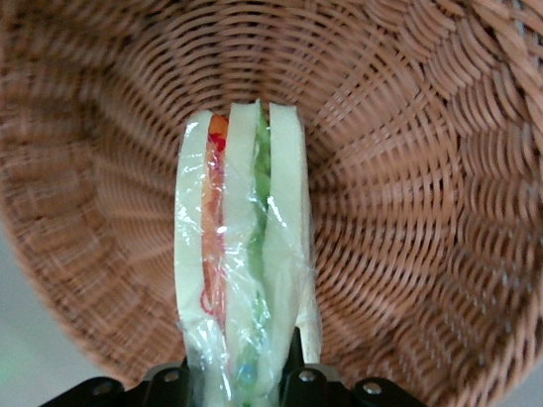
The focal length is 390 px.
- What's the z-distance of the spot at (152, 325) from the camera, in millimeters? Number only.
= 259
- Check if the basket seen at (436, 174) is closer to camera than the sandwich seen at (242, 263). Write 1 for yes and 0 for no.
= 0
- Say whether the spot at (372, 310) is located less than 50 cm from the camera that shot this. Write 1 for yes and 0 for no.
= 1
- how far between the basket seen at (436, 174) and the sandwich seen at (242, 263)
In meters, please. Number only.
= 0.10
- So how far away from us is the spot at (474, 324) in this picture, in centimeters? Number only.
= 17
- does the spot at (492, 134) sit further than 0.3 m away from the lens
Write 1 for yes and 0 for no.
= 0
